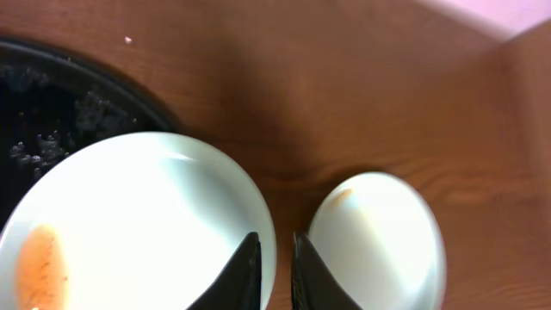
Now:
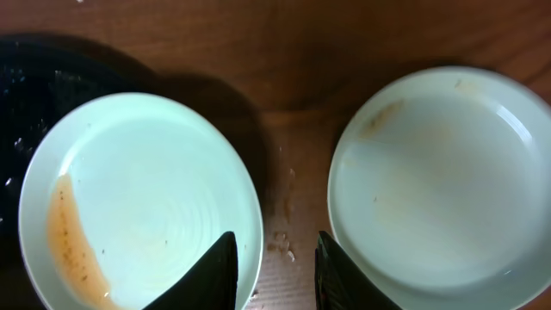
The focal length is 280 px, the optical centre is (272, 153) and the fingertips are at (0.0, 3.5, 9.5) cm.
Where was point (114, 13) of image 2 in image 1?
[157, 61]
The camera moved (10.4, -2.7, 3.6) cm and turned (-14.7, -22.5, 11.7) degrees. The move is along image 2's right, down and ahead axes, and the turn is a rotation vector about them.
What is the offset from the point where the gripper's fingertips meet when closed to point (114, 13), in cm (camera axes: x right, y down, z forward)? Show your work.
Match in image 1: (157, 61)
Lens distortion: small
Without the rotation = (157, 61) rotated by (14.7, 22.5, -11.7) degrees = (243, 1)
Disparity in x = 243 - 114 = 129 px
Pixels from centre = 243 - 272 = -29 px
Depth = (focal length * move right - pixels from centre * move ahead) / disparity = (280 * 10.4 - (-29) * 3.6) / 129 = (2912 - (-104.4)) / 129 = 3016.4 / 129 = 23.4 cm
Right of the camera ~ -13.5 cm
Down from the camera ~ -11.9 cm
Offset = (right, down, depth) - fingertips = (-13.5, -11.9, 23.4) - (0.0, 3.5, 9.5) = (-13.5, -15.4, 13.9) cm
If I closed now, would that point be between the fingertips? no
